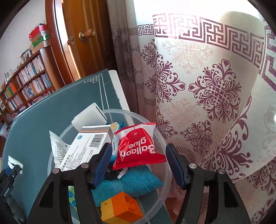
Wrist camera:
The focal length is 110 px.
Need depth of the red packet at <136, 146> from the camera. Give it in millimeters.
The estimated depth of the red packet at <136, 146> from the camera is 132 mm.
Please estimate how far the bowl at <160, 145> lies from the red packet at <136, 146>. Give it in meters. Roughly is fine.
As the crow flies, the bowl at <160, 145> to the red packet at <136, 146> is 0.05 m.
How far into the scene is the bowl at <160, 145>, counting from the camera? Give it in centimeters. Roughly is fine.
The camera is separated from the bowl at <160, 145> by 16 cm.
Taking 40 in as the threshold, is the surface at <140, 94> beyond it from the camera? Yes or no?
No
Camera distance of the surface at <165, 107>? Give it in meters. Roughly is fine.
The surface at <165, 107> sits 0.26 m from the camera.
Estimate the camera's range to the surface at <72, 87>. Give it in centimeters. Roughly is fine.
Along the camera's viewing axis, the surface at <72, 87> is 40 cm out.
